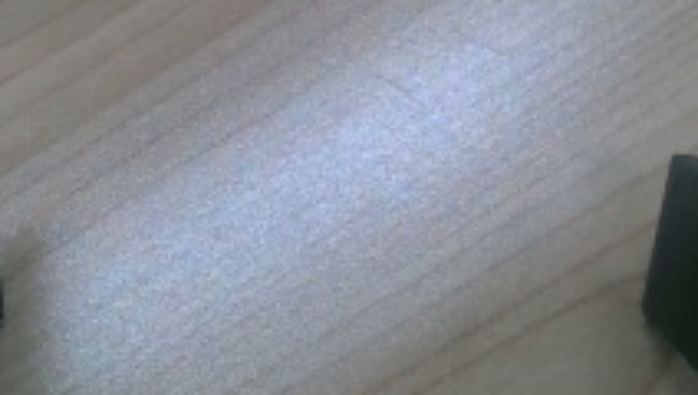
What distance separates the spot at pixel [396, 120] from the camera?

14.8 cm

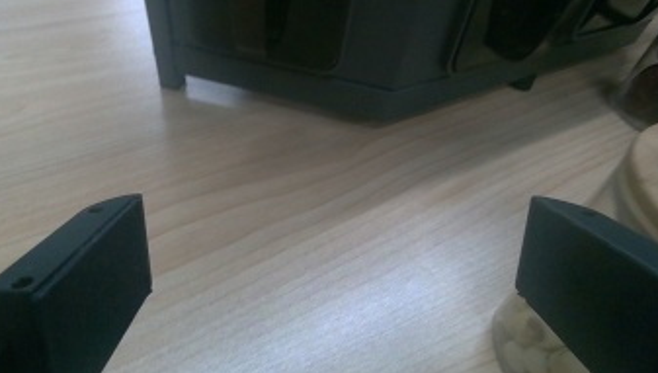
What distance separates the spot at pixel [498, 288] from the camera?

16.0 cm

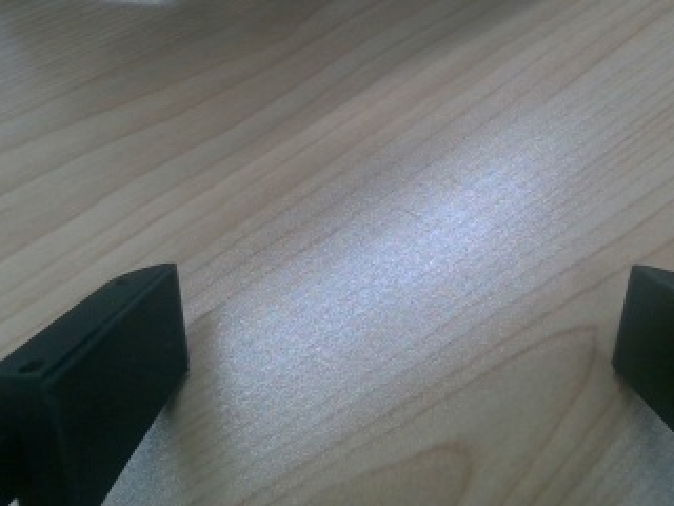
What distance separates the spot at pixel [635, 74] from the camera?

17.3 cm

